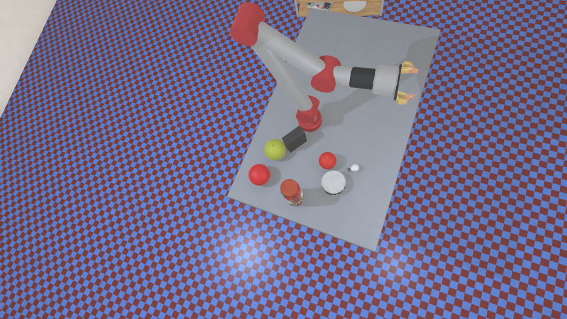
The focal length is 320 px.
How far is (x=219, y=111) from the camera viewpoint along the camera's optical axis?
221.0 centimetres

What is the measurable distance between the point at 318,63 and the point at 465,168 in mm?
1372

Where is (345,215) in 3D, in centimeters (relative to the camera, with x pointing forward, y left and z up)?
(107.7, -21.1, -19.1)

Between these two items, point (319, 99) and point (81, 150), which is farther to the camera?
point (81, 150)

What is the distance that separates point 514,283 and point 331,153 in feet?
4.094

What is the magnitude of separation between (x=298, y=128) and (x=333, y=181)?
0.226m

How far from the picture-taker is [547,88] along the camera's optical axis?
1.868m

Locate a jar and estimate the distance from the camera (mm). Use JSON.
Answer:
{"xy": [292, 192], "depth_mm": 983}

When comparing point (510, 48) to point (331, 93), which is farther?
point (510, 48)

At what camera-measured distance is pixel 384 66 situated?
81.7 centimetres

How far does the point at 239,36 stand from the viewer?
78.5 centimetres

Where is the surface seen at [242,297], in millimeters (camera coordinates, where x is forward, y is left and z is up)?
(1763, 228, -770)

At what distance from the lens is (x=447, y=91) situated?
6.462ft

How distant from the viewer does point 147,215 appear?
6.670 feet

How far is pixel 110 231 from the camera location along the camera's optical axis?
80.33 inches

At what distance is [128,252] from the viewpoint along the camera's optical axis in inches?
77.55

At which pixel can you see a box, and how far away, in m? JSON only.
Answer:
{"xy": [294, 138], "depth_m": 1.117}

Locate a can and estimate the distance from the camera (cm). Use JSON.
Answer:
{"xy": [333, 182], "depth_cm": 108.7}

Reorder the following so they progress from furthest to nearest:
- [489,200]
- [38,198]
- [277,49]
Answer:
[38,198]
[489,200]
[277,49]

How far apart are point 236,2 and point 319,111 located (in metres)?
1.803
